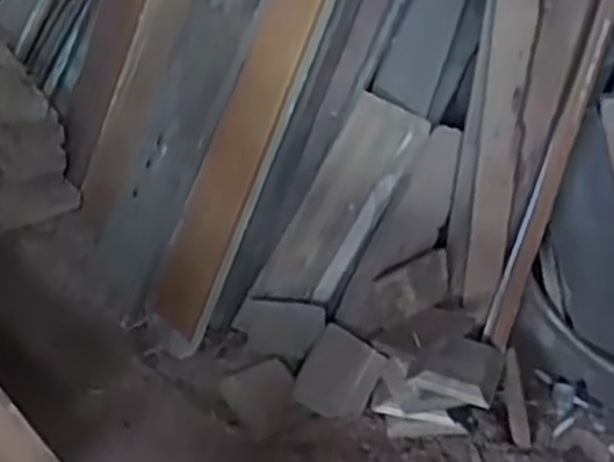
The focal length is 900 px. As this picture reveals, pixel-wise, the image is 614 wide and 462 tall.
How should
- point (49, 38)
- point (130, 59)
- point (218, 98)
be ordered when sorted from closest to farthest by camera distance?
point (218, 98) < point (130, 59) < point (49, 38)

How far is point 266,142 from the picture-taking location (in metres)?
1.535

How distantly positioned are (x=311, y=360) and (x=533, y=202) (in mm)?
507

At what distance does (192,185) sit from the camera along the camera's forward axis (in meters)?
1.564

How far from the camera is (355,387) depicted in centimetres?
163.5

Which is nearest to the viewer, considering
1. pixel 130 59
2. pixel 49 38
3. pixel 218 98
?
pixel 218 98

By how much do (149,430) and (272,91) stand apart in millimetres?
607

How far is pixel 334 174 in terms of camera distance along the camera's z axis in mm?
1570

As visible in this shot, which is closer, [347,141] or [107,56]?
[347,141]

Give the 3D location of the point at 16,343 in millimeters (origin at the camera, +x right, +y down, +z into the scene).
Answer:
(-511, 197, 1563)

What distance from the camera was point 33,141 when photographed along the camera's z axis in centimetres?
176.0

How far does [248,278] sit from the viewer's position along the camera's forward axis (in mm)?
1630

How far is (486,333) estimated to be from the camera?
167.8 centimetres

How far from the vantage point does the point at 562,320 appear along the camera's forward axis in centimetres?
173.8

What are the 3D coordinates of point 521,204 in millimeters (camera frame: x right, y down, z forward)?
(398, -48, 1692)

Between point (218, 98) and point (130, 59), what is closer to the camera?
point (218, 98)

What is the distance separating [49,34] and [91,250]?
69.3 cm

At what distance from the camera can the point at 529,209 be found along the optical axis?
169.8cm

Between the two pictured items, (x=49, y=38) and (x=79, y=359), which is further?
(x=49, y=38)

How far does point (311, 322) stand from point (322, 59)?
47.9cm

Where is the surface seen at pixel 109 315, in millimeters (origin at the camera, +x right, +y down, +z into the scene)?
(-357, 152, 1614)

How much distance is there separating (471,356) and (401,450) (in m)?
0.209

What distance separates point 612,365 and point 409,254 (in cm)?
45.5
